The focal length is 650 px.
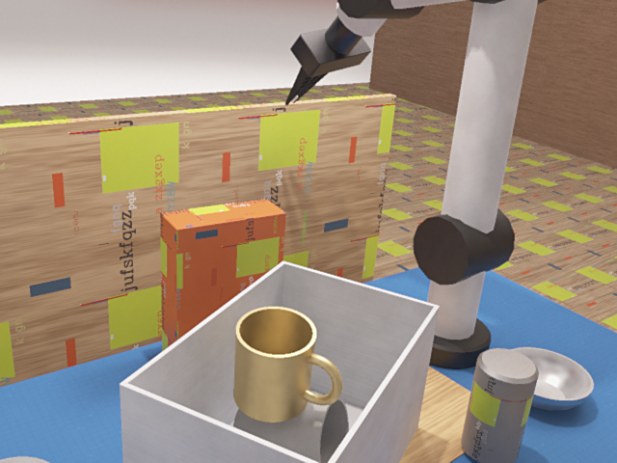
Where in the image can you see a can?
(498, 406)

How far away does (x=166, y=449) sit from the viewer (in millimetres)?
565

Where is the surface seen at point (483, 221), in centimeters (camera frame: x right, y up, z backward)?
(23.1, 1.3, -87.2)

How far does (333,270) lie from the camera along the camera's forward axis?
57.58 inches

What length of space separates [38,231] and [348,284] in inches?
21.25

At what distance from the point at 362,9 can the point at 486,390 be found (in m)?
0.54

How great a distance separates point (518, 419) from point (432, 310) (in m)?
0.15

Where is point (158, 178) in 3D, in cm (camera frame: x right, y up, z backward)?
(-25.8, 9.0, -112.2)

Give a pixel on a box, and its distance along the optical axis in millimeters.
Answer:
(214,258), 835 millimeters

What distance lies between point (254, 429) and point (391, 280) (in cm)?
55.6

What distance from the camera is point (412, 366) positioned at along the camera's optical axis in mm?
681

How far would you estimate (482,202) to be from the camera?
0.86m

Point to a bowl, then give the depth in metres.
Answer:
[557,380], 0.911 metres

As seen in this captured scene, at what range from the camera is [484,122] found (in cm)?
82.0

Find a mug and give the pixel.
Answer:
(278, 376)

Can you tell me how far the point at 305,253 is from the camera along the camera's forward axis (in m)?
1.39

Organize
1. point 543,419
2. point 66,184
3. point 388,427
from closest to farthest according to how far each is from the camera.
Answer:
point 388,427, point 543,419, point 66,184

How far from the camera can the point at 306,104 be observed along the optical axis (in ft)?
4.11

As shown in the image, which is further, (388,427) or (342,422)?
(342,422)

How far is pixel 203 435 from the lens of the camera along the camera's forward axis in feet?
1.76

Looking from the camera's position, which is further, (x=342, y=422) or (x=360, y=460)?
(x=342, y=422)
